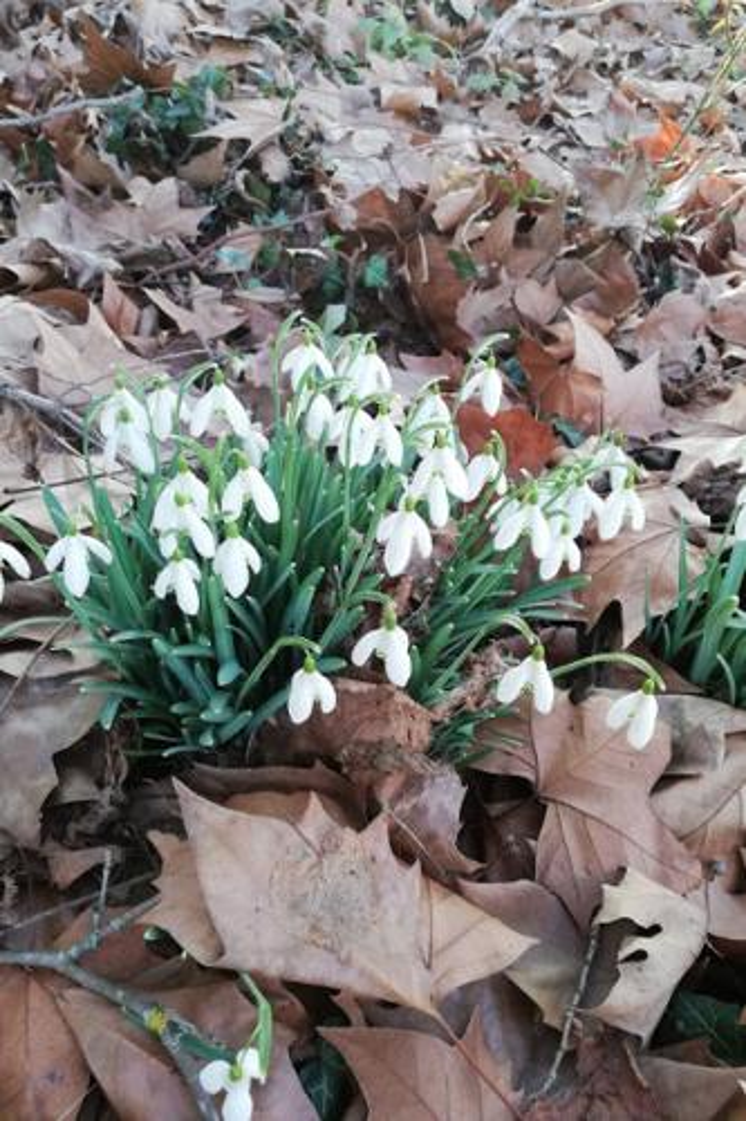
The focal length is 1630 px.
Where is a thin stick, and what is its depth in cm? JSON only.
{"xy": [570, 1016], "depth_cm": 56.0}
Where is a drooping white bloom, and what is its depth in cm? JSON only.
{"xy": [404, 536], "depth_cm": 57.3}
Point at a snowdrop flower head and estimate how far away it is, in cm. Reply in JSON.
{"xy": [386, 649], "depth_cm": 55.8}
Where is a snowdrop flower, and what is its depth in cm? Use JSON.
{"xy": [440, 480], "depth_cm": 58.4}
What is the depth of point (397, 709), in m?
0.607
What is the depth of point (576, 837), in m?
0.614
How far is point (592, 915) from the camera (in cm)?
59.6
